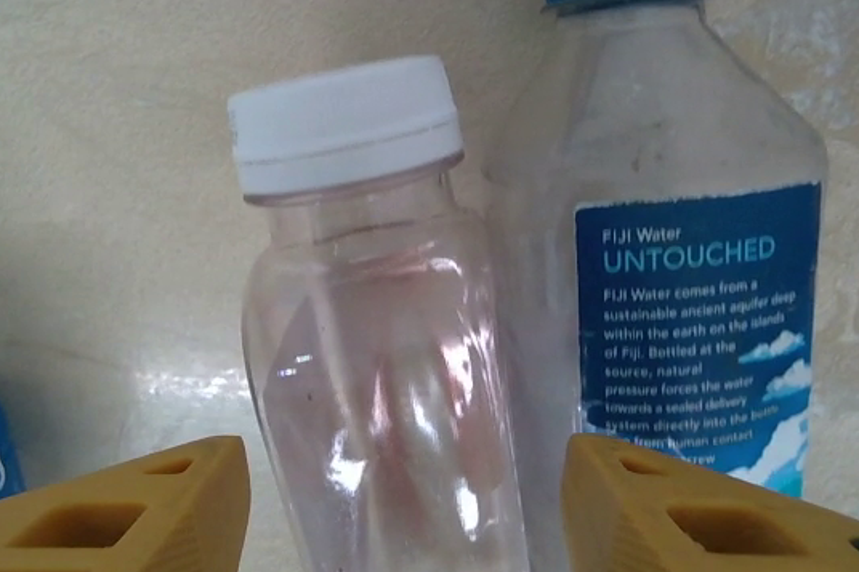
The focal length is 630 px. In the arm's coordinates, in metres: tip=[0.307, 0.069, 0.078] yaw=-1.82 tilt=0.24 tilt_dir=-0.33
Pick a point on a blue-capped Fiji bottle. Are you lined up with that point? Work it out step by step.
Blue-capped Fiji bottle: at (678, 225)
Where the gripper would land: (404, 365)
Gap right in the picture ~ 0.040 m
Gap up in the picture ~ 0.034 m
Picture right, in the arm's axes = (cos(yaw), sin(yaw)) = (cos(-1.82), sin(-1.82)) = (-0.247, -0.969)
Picture up, in the arm's axes = (-sin(yaw), cos(yaw)) = (0.969, -0.247)
Move = gap right * picture right + gap up * picture up = 0.040 * (-0.247, -0.969) + 0.034 * (0.969, -0.247) = (0.023, -0.047) m
New position = tip + move = (0.307, 0.069) + (0.023, -0.047) = (0.330, 0.022) m
Distance to move = sqrt(0.023**2 + (-0.047)**2) = 0.052 m
Lined up (within 0.02 m)? 0.052 >= 0.02, so no
